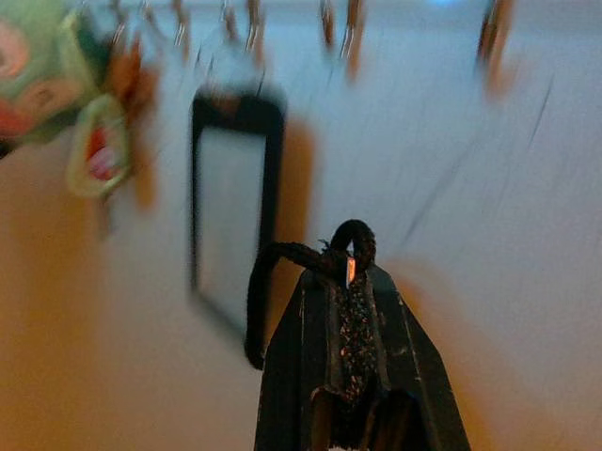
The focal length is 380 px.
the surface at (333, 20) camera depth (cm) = 11.7
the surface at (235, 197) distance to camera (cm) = 15.2
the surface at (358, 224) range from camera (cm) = 9.5
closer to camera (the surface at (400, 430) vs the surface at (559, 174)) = surface at (400, 430)
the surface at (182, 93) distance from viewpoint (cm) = 16.4
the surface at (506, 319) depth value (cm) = 10.6
